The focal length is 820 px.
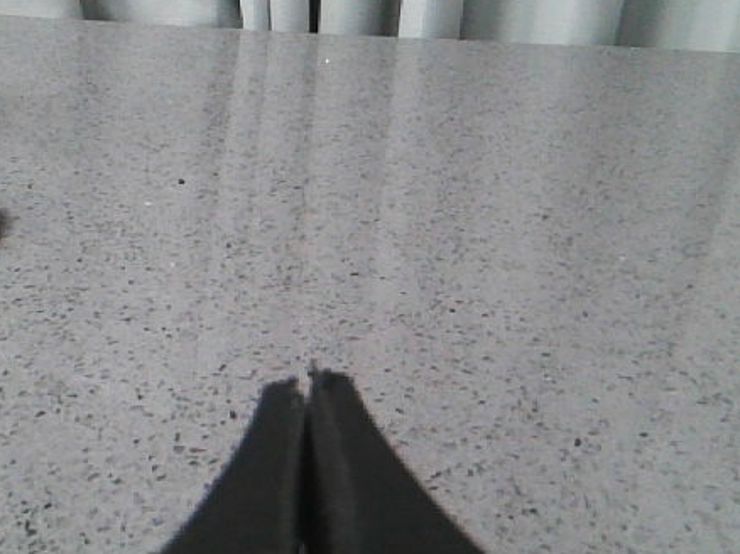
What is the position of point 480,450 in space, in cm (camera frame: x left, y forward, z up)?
(-2.9, 23.0, -4.6)

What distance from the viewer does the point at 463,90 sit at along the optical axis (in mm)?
496

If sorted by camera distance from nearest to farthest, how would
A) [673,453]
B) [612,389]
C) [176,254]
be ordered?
[673,453] < [612,389] < [176,254]

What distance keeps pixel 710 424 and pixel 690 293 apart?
7.5cm

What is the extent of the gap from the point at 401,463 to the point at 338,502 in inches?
0.42

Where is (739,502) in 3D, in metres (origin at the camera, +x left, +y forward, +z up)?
(-0.093, 0.223, -0.056)

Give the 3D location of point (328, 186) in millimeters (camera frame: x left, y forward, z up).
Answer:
(18, 364, 40)

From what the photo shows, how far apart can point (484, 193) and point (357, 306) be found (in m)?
0.11

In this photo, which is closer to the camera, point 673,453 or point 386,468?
point 386,468

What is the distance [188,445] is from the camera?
0.22 meters

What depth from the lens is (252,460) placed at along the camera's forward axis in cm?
9.0

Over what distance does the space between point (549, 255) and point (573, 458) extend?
112mm

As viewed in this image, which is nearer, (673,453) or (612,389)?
(673,453)

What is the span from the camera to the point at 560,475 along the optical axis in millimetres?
224

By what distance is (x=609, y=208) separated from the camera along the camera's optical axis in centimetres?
36.6

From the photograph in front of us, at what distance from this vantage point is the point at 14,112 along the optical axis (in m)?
0.41

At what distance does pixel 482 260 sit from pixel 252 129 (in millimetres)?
158

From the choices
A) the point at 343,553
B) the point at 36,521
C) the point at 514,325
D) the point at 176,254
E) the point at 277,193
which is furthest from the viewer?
the point at 277,193

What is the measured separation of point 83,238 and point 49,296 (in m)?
0.04

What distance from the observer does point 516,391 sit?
25.2 cm

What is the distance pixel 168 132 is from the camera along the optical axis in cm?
40.3

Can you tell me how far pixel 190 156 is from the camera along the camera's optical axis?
1.246 ft

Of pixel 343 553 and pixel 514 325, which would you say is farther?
pixel 514 325
